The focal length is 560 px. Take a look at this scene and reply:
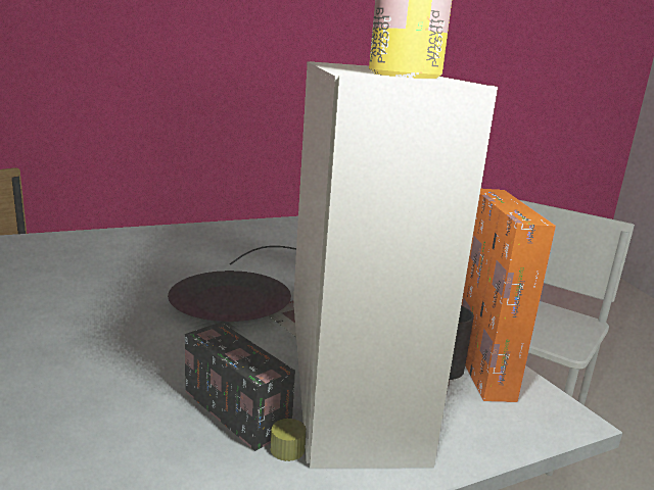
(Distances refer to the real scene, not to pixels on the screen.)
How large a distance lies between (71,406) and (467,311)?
0.609 m

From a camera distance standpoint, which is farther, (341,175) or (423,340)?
(423,340)

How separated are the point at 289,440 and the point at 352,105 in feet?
1.334

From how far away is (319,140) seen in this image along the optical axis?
0.690 meters

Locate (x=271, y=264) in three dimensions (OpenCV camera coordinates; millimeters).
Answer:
(-130, 47, 1317)

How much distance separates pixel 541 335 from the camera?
1.986 meters

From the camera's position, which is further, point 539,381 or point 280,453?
point 539,381

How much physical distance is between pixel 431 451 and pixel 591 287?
5.508 ft

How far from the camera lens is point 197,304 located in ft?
3.543

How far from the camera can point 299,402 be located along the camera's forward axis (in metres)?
0.814

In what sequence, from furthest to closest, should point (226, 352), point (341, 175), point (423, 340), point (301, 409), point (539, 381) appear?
1. point (539, 381)
2. point (301, 409)
3. point (226, 352)
4. point (423, 340)
5. point (341, 175)

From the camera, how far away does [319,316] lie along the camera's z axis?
629 mm

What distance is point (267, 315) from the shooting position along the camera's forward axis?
1029mm

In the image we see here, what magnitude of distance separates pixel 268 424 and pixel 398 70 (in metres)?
0.455

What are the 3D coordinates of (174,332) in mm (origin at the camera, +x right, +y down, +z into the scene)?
(-267, 153, 982)

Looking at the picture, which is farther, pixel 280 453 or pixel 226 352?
pixel 226 352

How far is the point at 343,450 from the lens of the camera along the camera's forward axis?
68.3cm

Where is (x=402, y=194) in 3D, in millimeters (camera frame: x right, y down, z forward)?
(78, -52, 581)

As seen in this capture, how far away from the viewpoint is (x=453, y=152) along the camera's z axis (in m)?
0.571

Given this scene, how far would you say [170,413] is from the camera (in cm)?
76.9

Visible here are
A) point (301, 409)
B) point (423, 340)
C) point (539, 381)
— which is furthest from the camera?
point (539, 381)

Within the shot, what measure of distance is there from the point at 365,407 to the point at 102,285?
0.702 metres

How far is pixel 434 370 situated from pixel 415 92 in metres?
0.317
